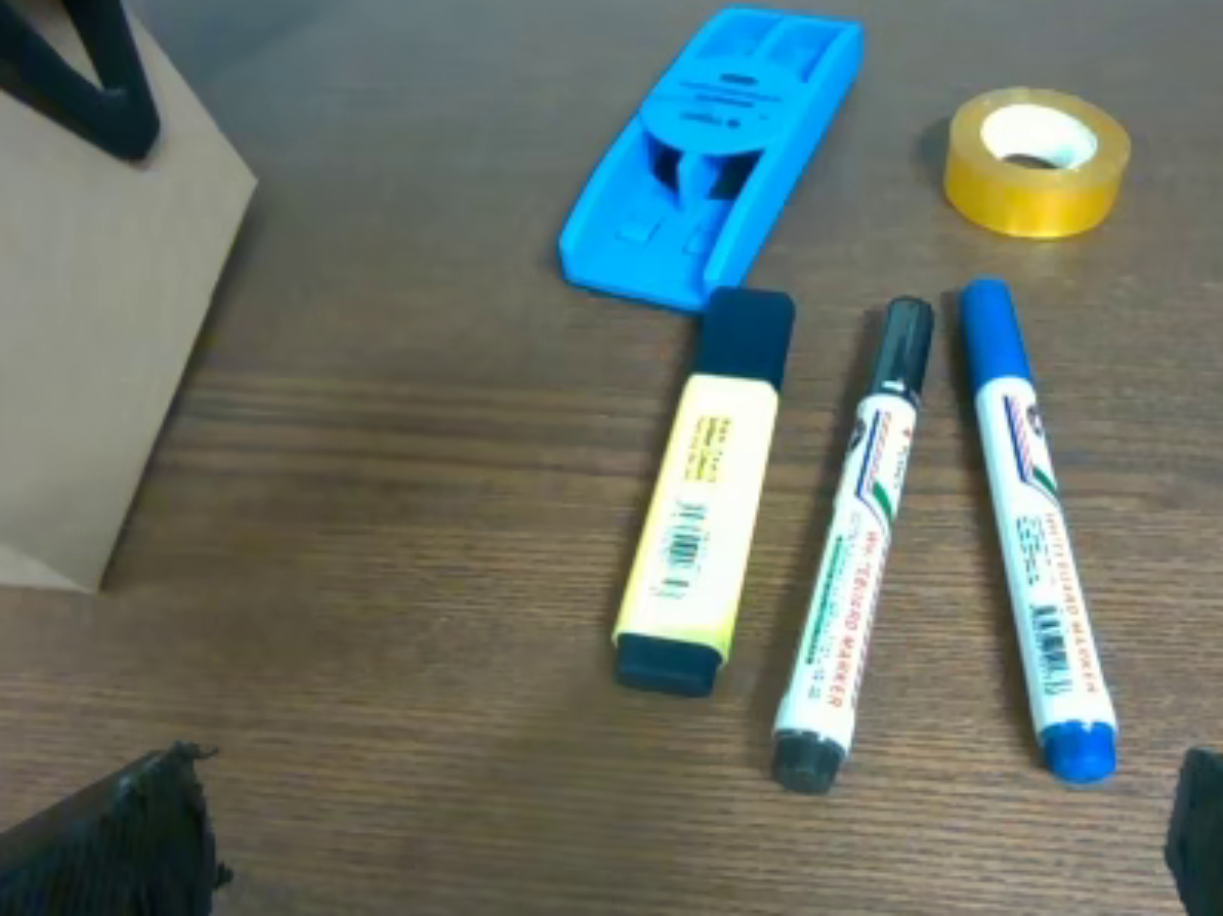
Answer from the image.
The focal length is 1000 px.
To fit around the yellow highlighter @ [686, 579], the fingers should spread 2.4 cm.
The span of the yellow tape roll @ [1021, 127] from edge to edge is 5.3 cm.
